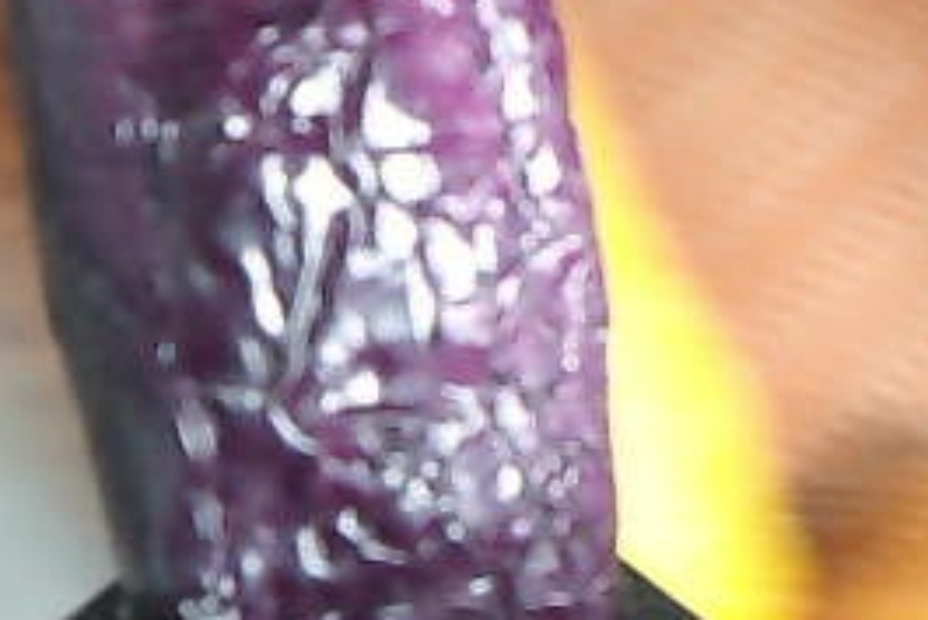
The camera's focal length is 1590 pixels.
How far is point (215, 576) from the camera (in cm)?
11.1
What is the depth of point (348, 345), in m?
0.109
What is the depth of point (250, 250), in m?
0.107
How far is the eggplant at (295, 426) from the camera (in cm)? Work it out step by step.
True size: about 3.8 cm
Edges: (96, 458), (608, 378)
Apparent size = sqrt((608 - 96)^2 + (458 - 378)^2) = 518 px
Depth = focal length * true size / apparent size = 1590 * 3.8 / 518 = 11.7 cm
